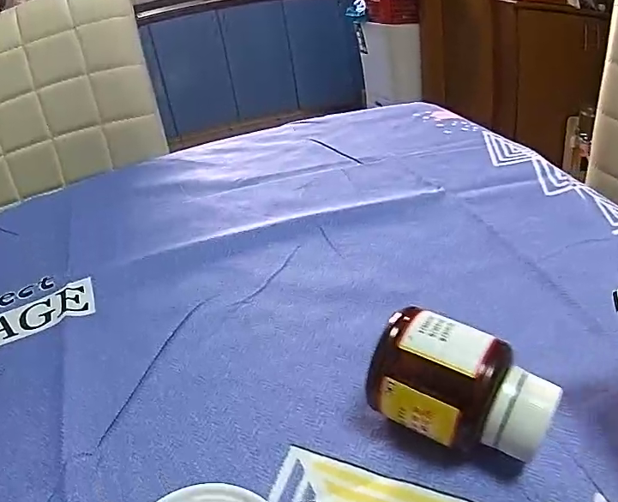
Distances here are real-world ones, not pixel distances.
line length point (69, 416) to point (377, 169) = 29 centimetres.
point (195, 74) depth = 287 centimetres.
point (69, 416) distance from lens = 22 centimetres.
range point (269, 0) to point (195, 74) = 63 centimetres.
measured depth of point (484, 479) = 18 centimetres.
